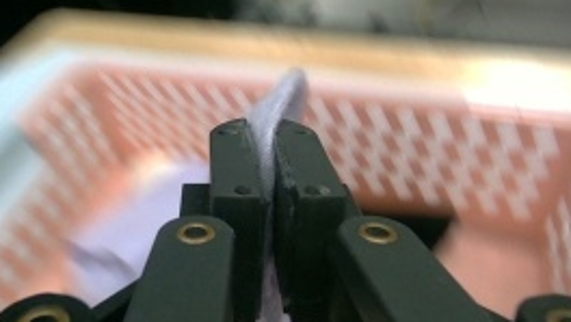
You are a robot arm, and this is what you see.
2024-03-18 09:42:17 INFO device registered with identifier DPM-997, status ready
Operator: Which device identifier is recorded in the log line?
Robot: The device identifier recorded in the log line is DPM-997.
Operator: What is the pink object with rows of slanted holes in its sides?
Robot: A plastic basket
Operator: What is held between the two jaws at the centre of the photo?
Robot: A piece of lavender-grey fabric
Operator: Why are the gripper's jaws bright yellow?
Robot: The gripper's jaws are not bright yellow; they are black or very dark.
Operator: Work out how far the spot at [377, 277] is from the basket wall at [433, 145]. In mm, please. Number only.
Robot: 198
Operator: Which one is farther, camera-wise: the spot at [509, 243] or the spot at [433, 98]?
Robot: spot at [509, 243]
